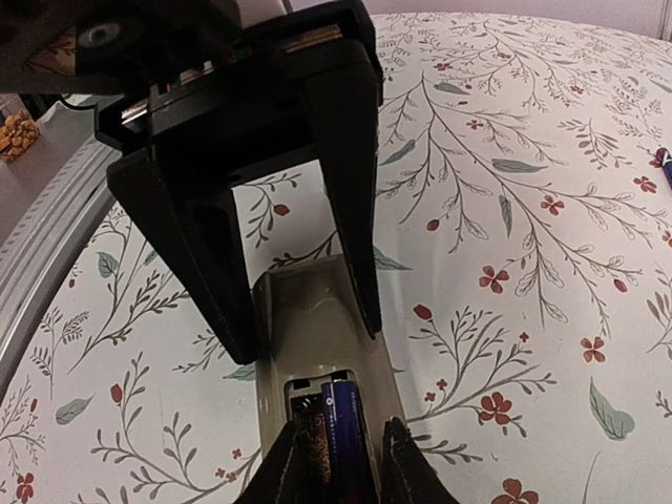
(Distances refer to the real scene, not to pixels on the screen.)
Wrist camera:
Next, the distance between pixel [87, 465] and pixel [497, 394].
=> 18.1 centimetres
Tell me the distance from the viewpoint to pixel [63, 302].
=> 18.7 centimetres
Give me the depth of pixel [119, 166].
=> 9.5 centimetres
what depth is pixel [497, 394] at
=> 11.6 centimetres
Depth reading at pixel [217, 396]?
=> 13.5 centimetres
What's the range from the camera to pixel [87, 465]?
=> 11.7 centimetres
